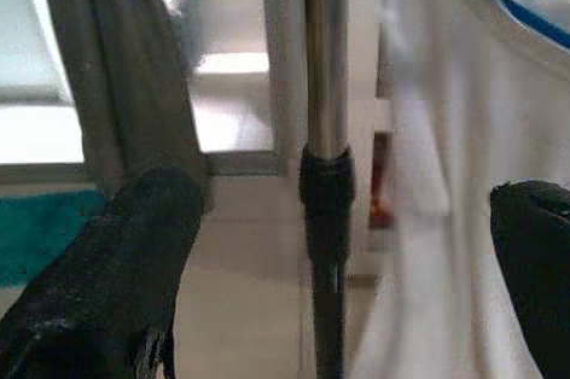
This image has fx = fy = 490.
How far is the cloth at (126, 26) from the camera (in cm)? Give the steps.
Real span ≈ 22.5 cm
Edges: (58, 42), (168, 17)
Span in pixels = √((168 − 58)² + (42 − 17)²) = 113 px
Depth = focal length × real span / span in pixels = 490 × 22.5 / 113 = 97.6 cm
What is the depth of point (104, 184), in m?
1.205
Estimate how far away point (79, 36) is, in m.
0.936
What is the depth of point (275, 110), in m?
1.178
